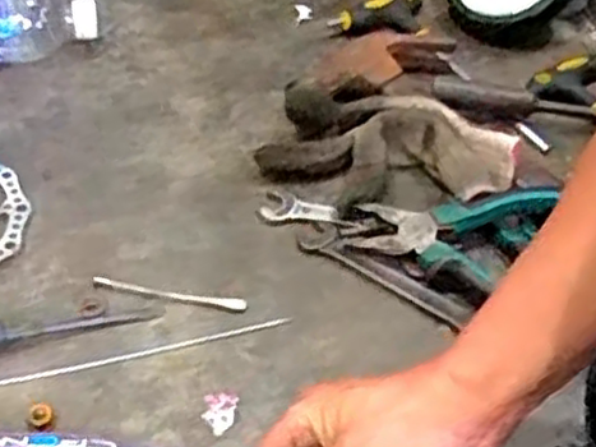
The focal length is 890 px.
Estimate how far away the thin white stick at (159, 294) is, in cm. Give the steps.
Opposite edges: (92, 283), (247, 307)
Real span: about 10.7 cm
Apparent span = sqrt((247 - 92)^2 + (307 - 283)^2) = 157 px
Depth = focal length * real span / apparent span = 890 * 10.7 / 157 = 60.7 cm
